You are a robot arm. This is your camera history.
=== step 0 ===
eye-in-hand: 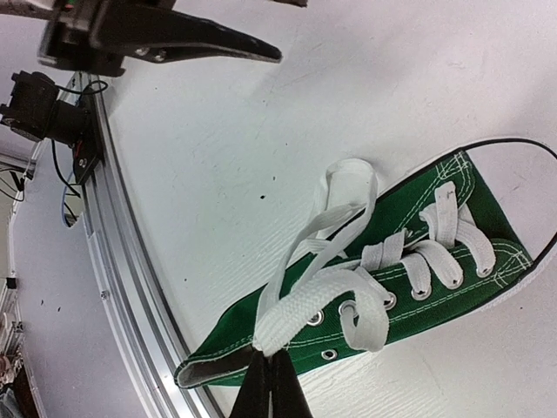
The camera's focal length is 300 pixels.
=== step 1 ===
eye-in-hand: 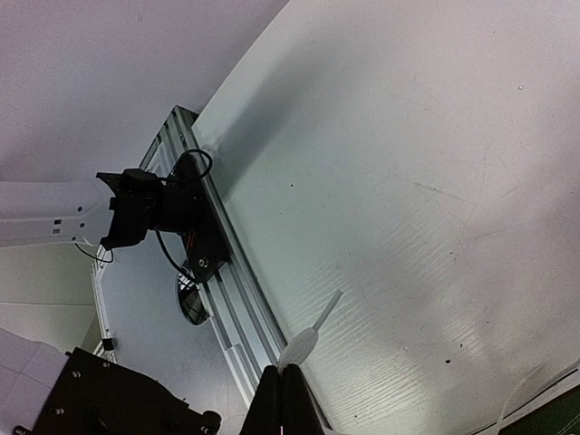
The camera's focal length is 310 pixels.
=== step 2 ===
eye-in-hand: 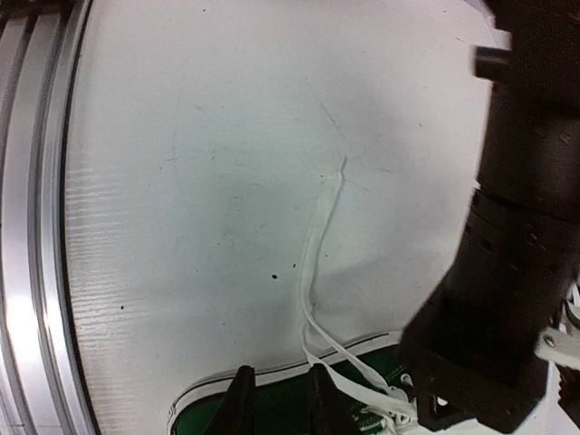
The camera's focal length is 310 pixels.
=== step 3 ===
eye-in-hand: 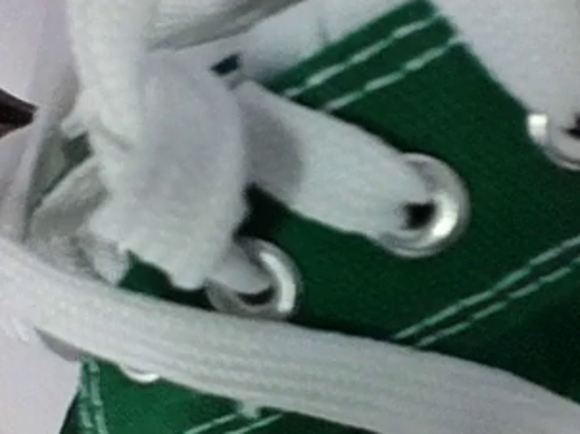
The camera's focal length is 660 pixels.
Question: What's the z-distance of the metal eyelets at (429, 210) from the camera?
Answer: About 5.7cm.

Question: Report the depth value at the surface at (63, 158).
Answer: 6.5cm, roughly.

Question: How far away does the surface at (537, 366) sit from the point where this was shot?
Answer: Looks like 6.5cm.

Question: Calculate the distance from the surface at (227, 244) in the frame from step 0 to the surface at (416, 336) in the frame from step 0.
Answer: Around 16.1cm.

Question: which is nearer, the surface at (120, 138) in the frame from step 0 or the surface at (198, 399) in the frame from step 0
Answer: The closer one is the surface at (198, 399) in the frame from step 0.

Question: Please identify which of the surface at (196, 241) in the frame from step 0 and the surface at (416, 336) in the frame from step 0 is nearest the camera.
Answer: The surface at (416, 336) in the frame from step 0 is closer to the camera.

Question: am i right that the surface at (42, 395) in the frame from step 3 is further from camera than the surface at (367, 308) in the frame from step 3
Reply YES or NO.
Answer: YES

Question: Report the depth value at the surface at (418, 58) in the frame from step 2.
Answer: Maybe 34.1cm.

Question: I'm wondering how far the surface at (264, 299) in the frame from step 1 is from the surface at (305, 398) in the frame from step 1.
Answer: It's about 27.8cm.

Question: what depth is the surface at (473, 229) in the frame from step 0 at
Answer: Roughly 11.8cm from the viewpoint.

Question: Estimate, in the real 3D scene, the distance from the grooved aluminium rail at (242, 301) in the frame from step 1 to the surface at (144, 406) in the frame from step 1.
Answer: 25.1cm

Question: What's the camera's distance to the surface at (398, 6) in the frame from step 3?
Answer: That's 5.3cm.

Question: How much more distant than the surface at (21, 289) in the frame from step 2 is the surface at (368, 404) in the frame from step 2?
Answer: The surface at (368, 404) in the frame from step 2 sits 5.6cm further back.

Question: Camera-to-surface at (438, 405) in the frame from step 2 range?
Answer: Maybe 15.1cm.

